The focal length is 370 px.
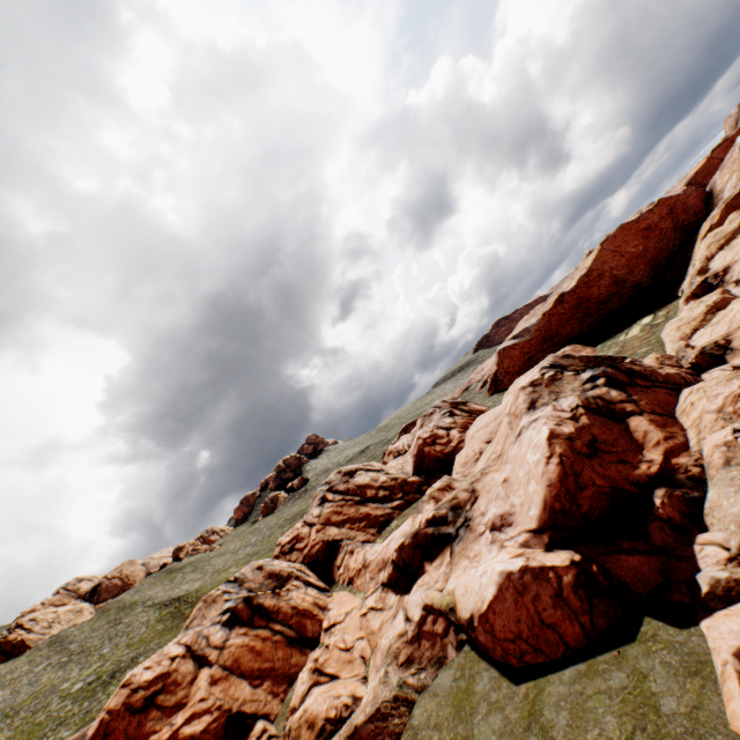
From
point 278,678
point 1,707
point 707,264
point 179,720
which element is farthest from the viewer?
point 1,707

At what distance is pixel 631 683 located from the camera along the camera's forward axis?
10.7 meters

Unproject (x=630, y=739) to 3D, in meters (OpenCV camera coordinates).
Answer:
(6.80, 9.63, 9.65)

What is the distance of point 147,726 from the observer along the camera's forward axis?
1911 cm

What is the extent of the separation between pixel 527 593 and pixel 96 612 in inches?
3165

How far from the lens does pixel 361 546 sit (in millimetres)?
31516

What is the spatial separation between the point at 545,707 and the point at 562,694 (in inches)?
26.8

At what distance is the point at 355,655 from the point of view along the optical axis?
64.8 feet

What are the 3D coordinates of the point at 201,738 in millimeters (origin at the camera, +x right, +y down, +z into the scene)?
(-8326, 18227, 18312)

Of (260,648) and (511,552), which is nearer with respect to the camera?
(511,552)

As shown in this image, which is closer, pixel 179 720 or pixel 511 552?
pixel 511 552

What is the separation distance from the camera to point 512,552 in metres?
16.4

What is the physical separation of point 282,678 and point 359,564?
30.3ft

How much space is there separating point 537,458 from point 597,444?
2772mm

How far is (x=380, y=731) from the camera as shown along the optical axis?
14320mm

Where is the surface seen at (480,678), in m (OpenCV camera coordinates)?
(4.22, 11.79, 14.16)

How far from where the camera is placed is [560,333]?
2098 inches

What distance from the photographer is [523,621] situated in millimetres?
13906

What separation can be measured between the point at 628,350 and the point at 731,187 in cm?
3000

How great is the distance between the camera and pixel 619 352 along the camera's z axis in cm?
3806

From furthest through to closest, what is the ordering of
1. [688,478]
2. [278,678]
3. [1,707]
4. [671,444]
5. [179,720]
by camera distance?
[1,707] > [278,678] > [179,720] > [671,444] > [688,478]

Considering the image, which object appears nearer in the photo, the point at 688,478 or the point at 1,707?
the point at 688,478

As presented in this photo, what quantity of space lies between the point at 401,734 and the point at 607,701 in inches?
313
